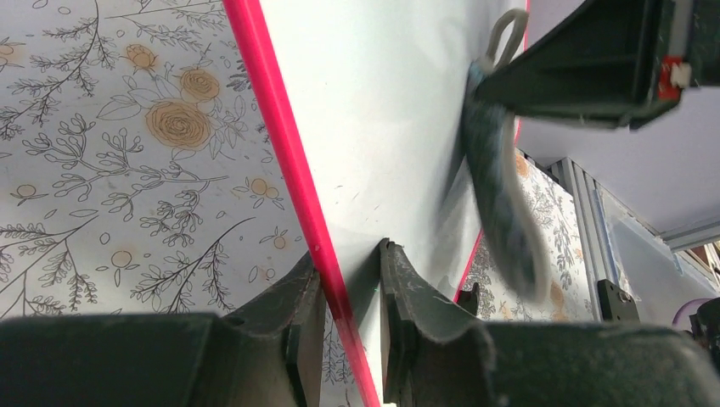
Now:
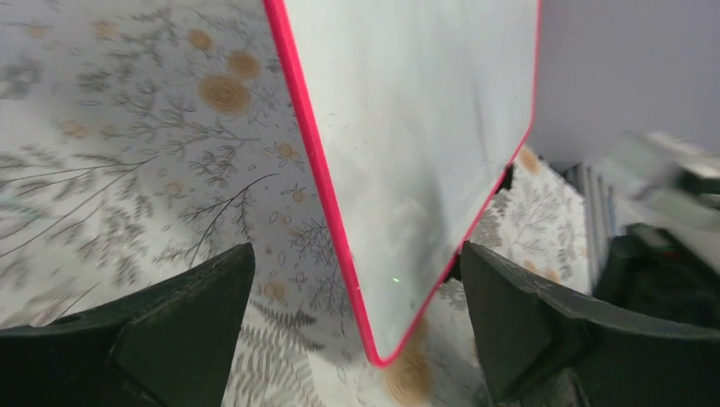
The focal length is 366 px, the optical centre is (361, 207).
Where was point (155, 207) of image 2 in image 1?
[99, 287]
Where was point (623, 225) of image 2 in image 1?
[611, 219]
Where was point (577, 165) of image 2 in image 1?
[562, 160]
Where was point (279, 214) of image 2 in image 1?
[260, 268]
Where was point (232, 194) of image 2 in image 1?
[199, 253]
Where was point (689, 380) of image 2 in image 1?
on the gripper
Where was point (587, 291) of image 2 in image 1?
[589, 296]
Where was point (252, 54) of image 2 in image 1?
[209, 70]
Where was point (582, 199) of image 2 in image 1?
[571, 196]
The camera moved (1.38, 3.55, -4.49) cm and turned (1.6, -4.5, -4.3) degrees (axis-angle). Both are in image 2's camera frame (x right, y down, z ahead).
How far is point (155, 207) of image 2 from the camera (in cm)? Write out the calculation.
Match in image 1: (99, 287)
Lens distortion: small
With the camera's turn undone = (99, 287) rotated by (-1.6, 4.5, 4.3) degrees = (134, 275)
Parallax in y = 275 - 207 = 68 px
Pixels from centre = 275 - 207 = 68 px
Depth = (focal length * move down - pixels from centre * move ahead) / parallax = (366 * 3.55 - 68 * (-4.49)) / 68 = (1299.3 - (-305.32)) / 68 = 1604.62 / 68 = 23.6 cm
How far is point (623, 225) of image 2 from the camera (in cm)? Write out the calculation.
Match in image 1: (611, 219)
Lens distortion: small
With the camera's turn undone = (611, 219) rotated by (-1.6, 4.5, 4.3) degrees = (654, 251)
Parallax in x = 654 - 623 = 31 px
Pixels from centre = 654 - 361 = 293 px
Depth = (focal length * move right - pixels from centre * move ahead) / parallax = (366 * 1.38 - 293 * (-4.49)) / 31 = (505.08 - (-1315.57)) / 31 = 1820.65 / 31 = 58.7 cm
